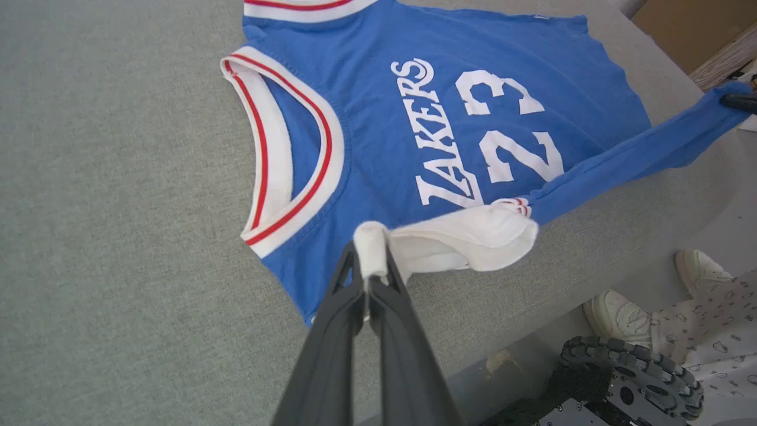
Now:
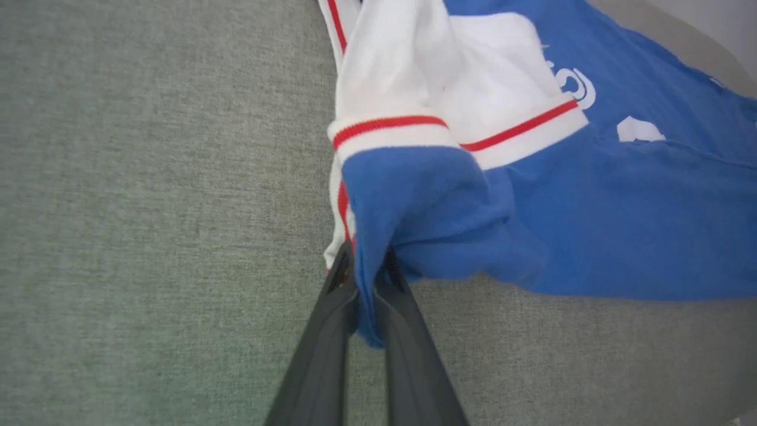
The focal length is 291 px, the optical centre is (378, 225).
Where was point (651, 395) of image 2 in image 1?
[544, 247]
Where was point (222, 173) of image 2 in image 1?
[216, 201]
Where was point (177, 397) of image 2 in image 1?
[234, 325]
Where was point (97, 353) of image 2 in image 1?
[183, 315]
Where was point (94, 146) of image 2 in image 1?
[143, 211]
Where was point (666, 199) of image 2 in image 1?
[507, 118]
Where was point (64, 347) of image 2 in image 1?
[164, 318]
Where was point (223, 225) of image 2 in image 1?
[227, 227]
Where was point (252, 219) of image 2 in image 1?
[241, 219]
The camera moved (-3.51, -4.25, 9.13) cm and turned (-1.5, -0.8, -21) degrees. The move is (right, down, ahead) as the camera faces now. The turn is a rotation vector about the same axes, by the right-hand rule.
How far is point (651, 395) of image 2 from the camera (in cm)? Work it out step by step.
Match in image 1: (544, 247)
Lens distortion: too large to triangulate
Depth ≈ 17.9 cm
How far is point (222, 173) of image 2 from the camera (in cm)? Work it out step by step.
Match in image 1: (216, 201)
Lens distortion: small
With the camera's turn undone = (216, 201) rotated by (1.5, 0.8, 21) degrees = (241, 138)
Shift in y = 138 − 173 = -35 px
Pixels from centre = 138 − 225 = -87 px
Depth = (focal length × move down − pixels from centre × move ahead) / shift = (291 × (-4.25) − (-87) × 9.13) / (-35) = (-1236.75 − (-794.31)) / (-35) = -442.44 / (-35) = 12.6 cm
